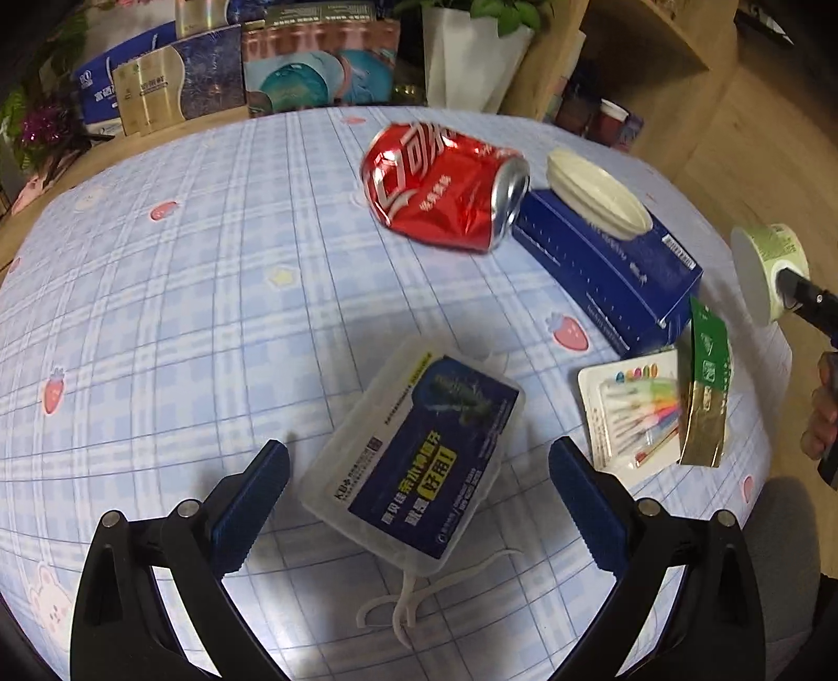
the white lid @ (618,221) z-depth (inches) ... 6.4
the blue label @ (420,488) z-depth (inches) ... 3.6
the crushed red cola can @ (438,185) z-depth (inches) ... 7.0
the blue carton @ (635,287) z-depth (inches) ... 5.7
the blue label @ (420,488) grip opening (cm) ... 3.1
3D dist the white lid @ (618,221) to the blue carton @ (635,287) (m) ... 0.051
